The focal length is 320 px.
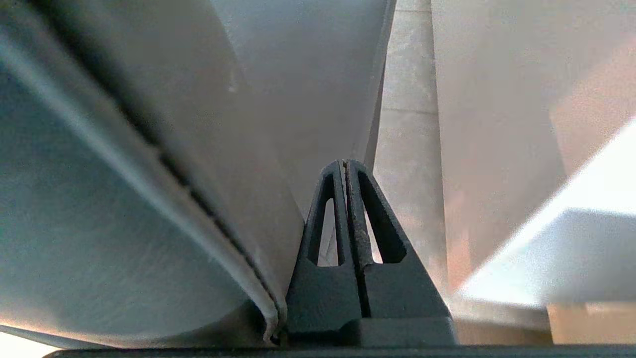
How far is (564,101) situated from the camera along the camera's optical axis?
39.6 centimetres

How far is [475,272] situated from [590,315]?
19.7 centimetres

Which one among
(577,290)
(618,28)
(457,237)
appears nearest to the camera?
(618,28)

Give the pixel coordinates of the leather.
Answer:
(149, 148)

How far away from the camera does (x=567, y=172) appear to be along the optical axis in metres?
0.380

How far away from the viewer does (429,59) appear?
107.8 cm

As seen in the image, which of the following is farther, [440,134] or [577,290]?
[440,134]

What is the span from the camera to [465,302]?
2.229ft

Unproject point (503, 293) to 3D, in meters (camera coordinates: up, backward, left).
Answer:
(-0.233, -0.654, -0.375)

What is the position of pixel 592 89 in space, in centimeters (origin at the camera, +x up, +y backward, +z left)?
(10.1, -35.2, -30.1)

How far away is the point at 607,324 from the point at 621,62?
1.487 feet

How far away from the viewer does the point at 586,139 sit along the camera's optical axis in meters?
0.353

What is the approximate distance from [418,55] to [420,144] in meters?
0.372

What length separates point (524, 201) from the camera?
0.464 m

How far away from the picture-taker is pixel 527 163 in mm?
464

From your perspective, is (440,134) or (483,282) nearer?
(483,282)

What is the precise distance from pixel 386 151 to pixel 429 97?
0.823 ft

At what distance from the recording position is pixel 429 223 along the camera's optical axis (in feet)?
2.615
